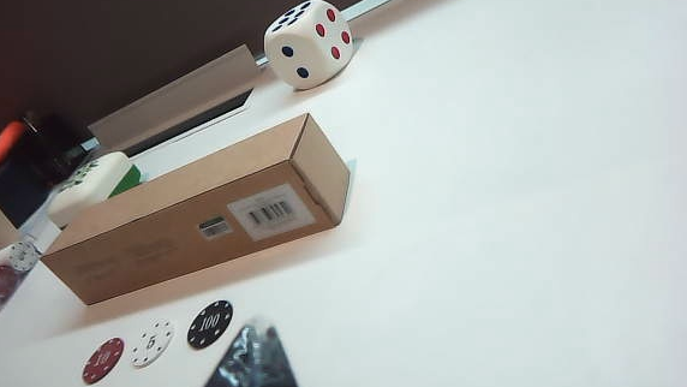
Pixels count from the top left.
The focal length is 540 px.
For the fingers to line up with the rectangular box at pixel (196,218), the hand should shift 3.4 inches left.
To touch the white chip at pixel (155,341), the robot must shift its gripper 4.4 inches left, 11.1 inches down and 7.9 inches forward.
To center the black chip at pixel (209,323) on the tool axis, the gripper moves 2.6 inches left and 9.9 inches down.
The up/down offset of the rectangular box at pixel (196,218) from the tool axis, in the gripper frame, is 8.5 inches down.
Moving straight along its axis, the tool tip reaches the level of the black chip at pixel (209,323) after 7.6 inches.
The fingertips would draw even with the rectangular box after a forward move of 10.3 inches.
